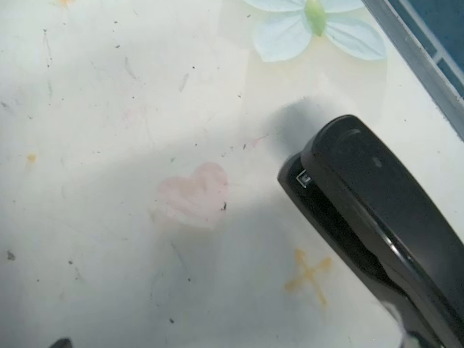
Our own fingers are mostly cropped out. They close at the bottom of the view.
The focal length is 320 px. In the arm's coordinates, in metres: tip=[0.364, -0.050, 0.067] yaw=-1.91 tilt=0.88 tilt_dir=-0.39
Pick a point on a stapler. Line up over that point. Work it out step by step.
Stapler: pixel (398, 224)
Going straight down, the gripper lands at: (220, 334)
Error right in the image: about 0.069 m
Error up in the image: about 0.038 m
Image right, in the arm's axes = (cos(yaw), sin(yaw)) = (cos(-1.91), sin(-1.91)) = (-0.333, -0.943)
Image up, in the arm's axes = (-sin(yaw), cos(yaw)) = (0.943, -0.333)
Move = error right * image right + error up * image up = 0.069 * (-0.333, -0.943) + 0.038 * (0.943, -0.333) = (0.013, -0.078) m
Goal = tip + move = (0.364, -0.050) + (0.013, -0.078) = (0.377, -0.128) m
Distance to move = sqrt(0.013^2 + (-0.078)^2) = 0.079 m
Lined up before the move (within 0.02 m)? 0.079 >= 0.02, so no
